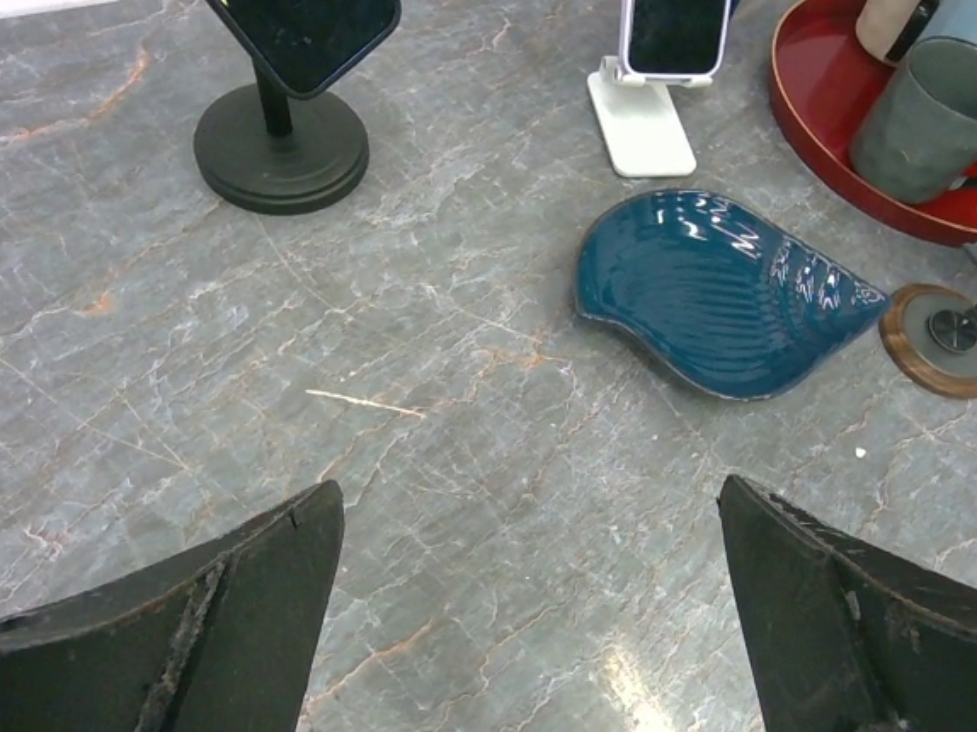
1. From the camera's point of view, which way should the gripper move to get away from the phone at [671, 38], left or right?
Left
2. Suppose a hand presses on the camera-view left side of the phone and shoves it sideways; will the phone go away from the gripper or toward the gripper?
Away from the gripper
